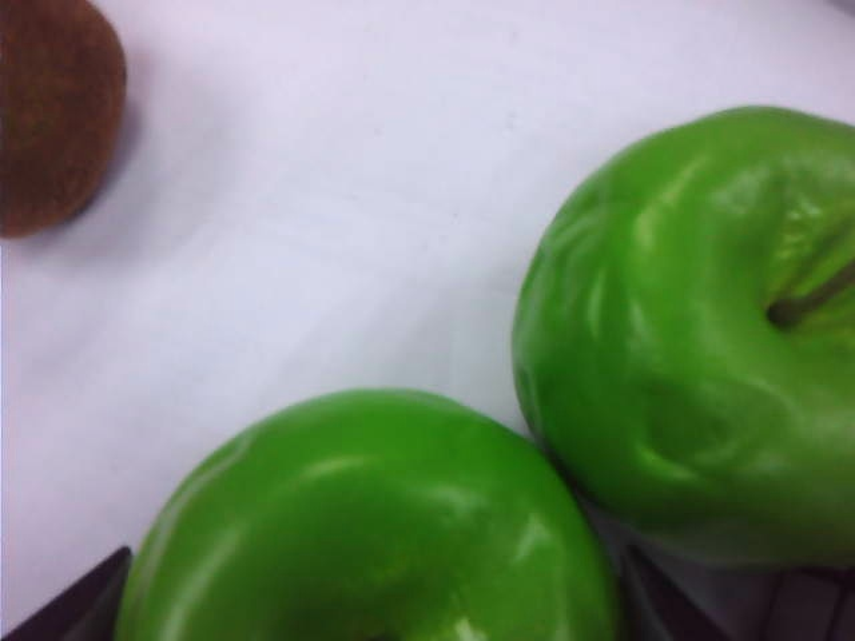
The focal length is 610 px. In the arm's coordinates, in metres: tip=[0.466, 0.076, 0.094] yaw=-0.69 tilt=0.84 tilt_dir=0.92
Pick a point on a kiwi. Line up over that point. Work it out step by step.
Kiwi: pixel (60, 47)
Going straight down, the gripper lands at: (378, 554)
Error right in the picture ≈ -0.081 m
Error up in the picture ≈ 0.107 m
Picture right, in the arm's axes = (cos(yaw), sin(yaw)) = (cos(-0.69), sin(-0.69)) = (0.771, -0.637)
Picture up, in the arm's axes = (-sin(yaw), cos(yaw)) = (0.637, 0.771)
Move = error right × picture right + error up × picture up = -0.081 × (0.771, -0.637) + 0.107 × (0.637, 0.771) = (0.006, 0.134) m
New position = tip + move = (0.466, 0.076) + (0.006, 0.134) = (0.472, 0.210) m
Length of the move = √(0.006² + 0.134²) = 0.134 m
Already lined up (within 0.02 m)? 0.134 ≥ 0.02, so no
